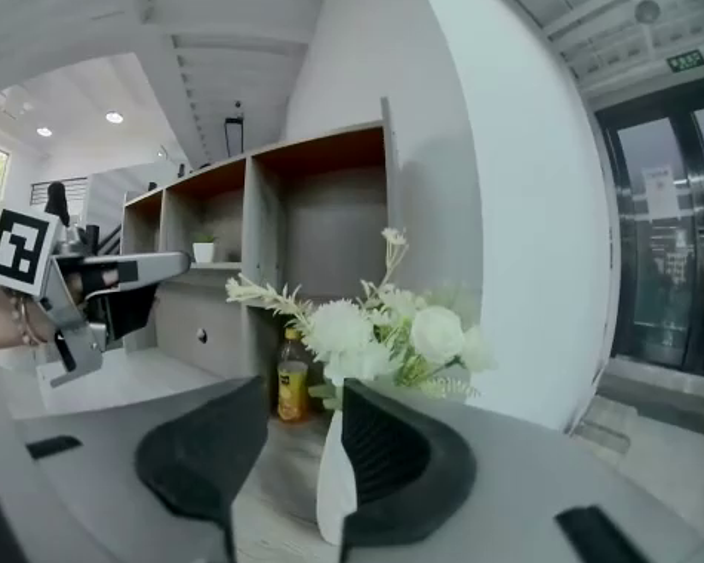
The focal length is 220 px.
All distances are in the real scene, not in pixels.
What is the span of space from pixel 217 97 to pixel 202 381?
8.847ft

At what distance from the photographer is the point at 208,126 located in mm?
2108

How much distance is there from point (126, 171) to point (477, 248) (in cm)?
499.9

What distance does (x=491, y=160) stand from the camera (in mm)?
327

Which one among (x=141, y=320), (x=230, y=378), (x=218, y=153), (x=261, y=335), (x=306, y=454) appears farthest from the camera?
(x=218, y=153)

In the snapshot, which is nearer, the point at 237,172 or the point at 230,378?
the point at 237,172

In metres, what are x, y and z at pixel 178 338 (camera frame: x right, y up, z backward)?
(-0.584, -0.204, -0.613)

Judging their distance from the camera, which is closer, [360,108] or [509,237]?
[509,237]

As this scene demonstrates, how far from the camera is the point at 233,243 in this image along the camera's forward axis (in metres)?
0.53

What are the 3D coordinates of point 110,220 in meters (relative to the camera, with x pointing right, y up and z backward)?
(-3.843, 1.005, -2.270)

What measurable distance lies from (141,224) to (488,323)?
3.391 ft

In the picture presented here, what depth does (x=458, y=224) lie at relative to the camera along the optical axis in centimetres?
35.2

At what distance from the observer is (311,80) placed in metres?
1.12

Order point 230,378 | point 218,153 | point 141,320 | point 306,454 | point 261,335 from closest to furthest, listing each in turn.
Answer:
point 141,320 → point 306,454 → point 261,335 → point 230,378 → point 218,153

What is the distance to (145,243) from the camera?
60.2 cm

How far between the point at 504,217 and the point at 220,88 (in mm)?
2670

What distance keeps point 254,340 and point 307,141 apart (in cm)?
36.6

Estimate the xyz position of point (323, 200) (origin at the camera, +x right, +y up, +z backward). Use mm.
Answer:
(-56, 172, -455)

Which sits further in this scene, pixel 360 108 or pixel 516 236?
pixel 360 108

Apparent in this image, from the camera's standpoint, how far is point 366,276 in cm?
44.2

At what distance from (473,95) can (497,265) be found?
29.8 cm

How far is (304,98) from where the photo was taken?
1278mm

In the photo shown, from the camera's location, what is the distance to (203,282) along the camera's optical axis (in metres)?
0.55
